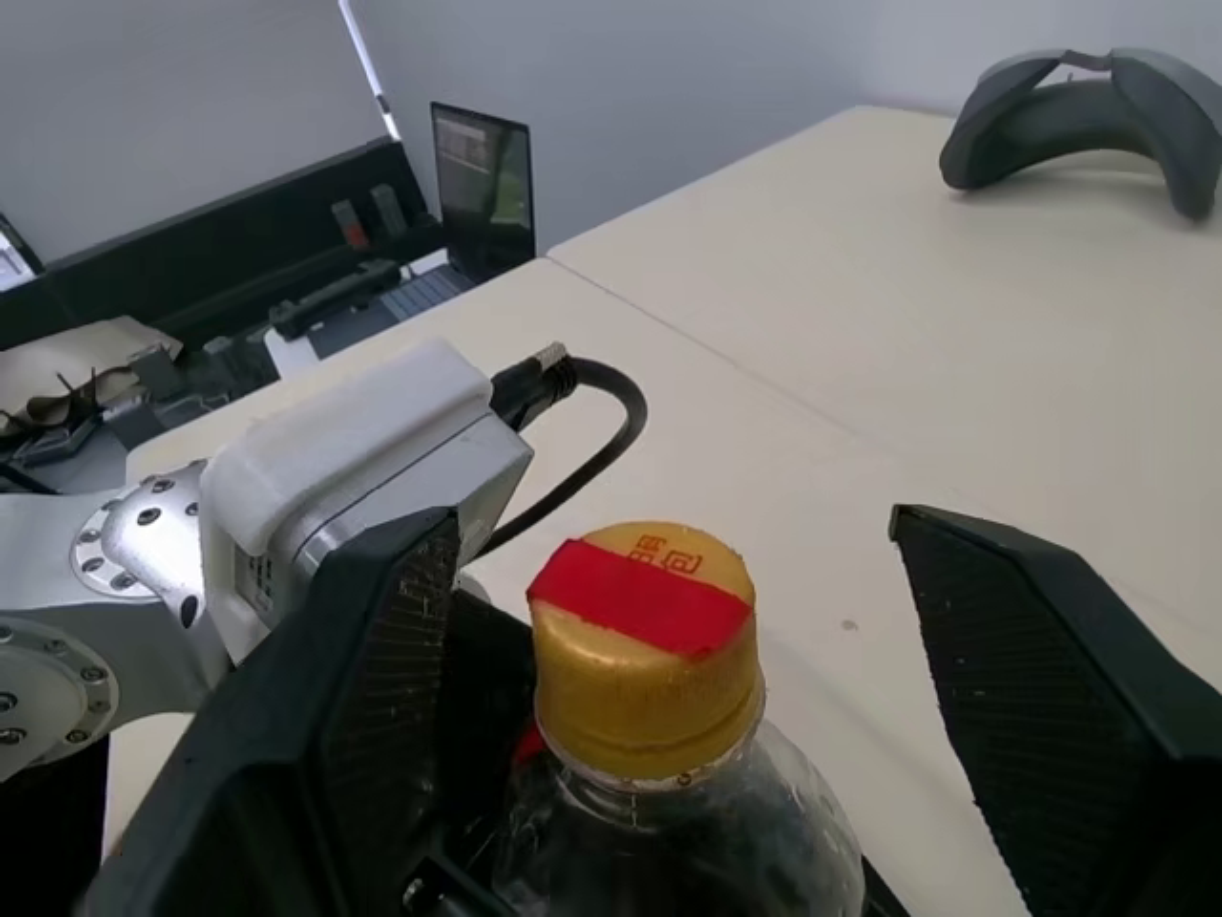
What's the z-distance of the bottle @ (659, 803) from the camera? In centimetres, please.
9.5
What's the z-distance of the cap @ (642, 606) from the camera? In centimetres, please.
8.9
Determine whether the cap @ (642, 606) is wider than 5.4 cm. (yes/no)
no
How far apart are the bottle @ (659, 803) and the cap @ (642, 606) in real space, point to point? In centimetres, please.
2.7
